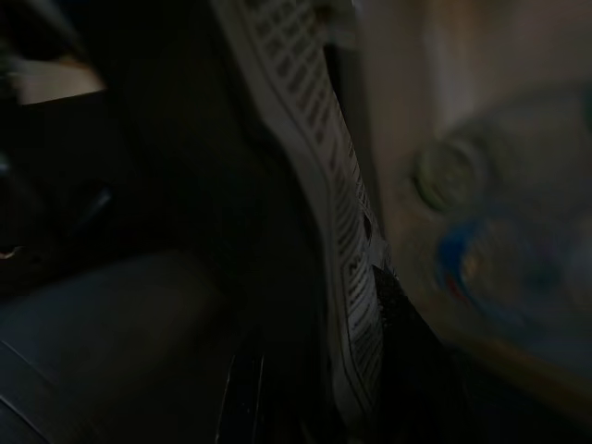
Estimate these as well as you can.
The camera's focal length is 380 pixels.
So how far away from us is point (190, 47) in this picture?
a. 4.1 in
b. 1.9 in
b
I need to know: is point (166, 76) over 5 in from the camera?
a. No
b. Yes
a
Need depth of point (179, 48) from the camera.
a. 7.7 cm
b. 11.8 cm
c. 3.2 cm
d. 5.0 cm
d
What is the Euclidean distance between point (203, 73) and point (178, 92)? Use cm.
0.5 cm
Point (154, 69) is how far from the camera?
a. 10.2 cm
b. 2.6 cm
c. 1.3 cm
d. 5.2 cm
d
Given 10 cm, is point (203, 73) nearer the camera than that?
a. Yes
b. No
a
